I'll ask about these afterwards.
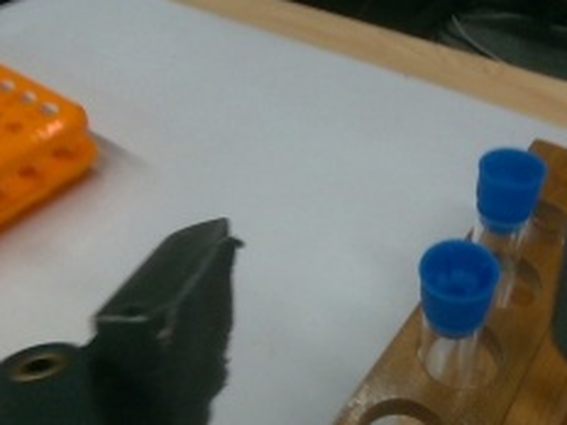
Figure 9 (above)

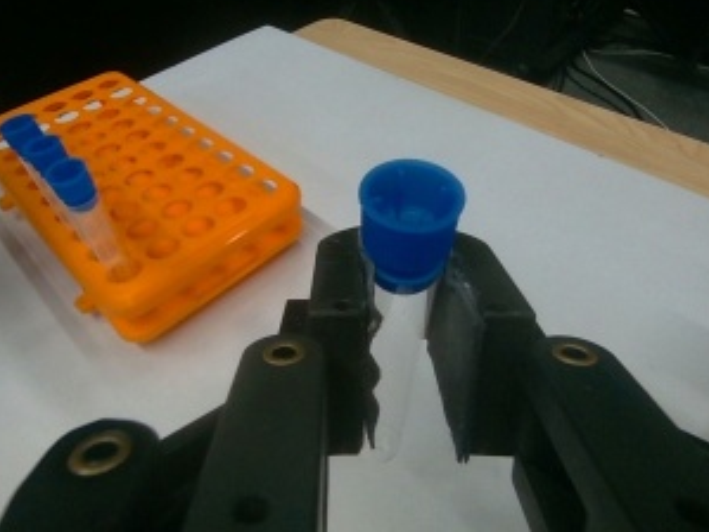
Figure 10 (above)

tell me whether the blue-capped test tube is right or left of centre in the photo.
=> left
